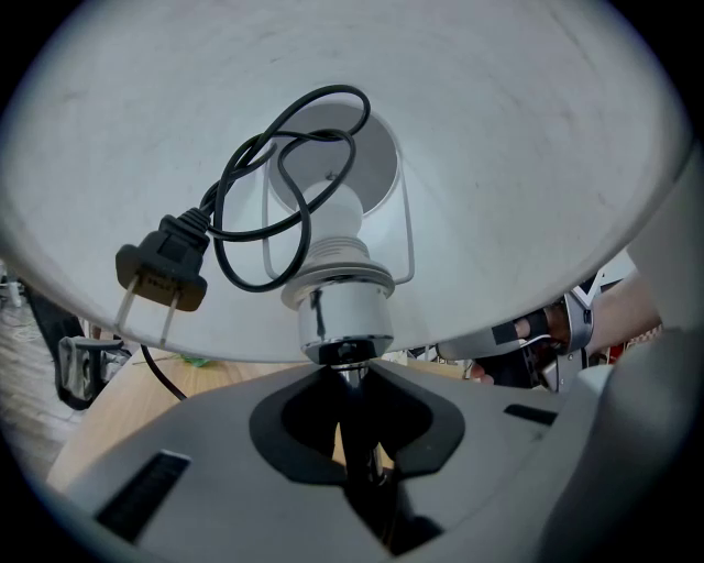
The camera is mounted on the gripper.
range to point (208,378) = 15.3in
